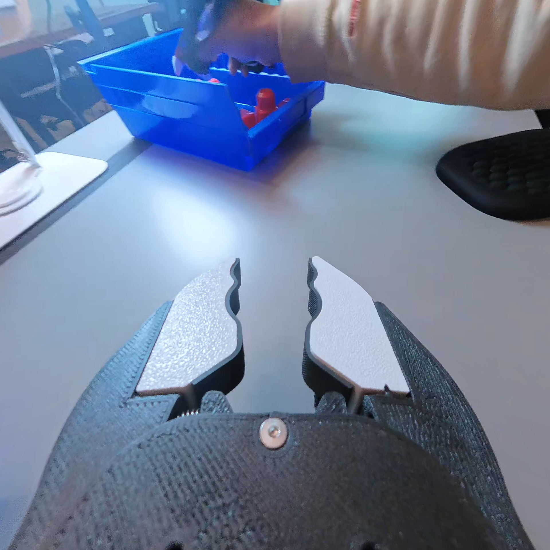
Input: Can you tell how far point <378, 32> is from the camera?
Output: 23.7cm.
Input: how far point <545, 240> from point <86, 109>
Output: 242.4cm.
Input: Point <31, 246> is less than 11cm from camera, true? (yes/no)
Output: No.
